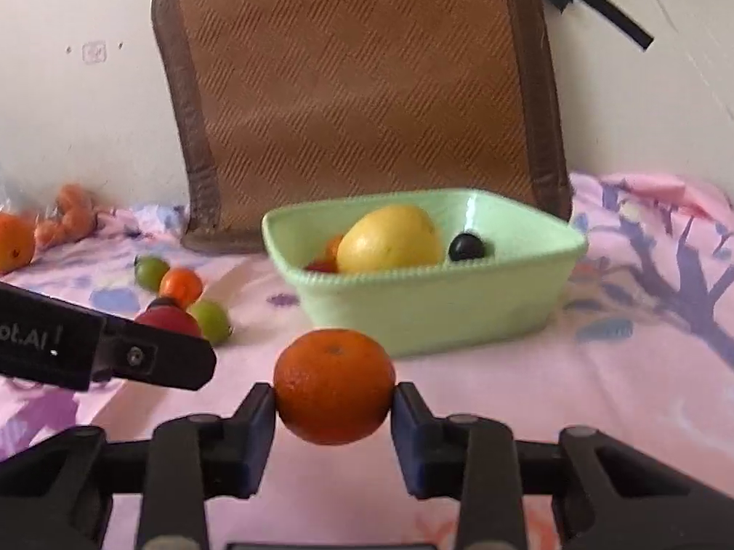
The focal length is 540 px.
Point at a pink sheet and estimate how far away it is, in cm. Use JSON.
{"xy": [684, 340], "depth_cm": 25.8}
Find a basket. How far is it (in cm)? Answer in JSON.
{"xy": [417, 310], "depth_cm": 25.8}
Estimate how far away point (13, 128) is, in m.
0.615
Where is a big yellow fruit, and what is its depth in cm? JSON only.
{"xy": [397, 235], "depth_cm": 30.0}
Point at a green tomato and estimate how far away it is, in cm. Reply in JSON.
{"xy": [216, 323], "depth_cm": 29.9}
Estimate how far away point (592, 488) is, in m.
0.068
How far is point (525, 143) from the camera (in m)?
0.475
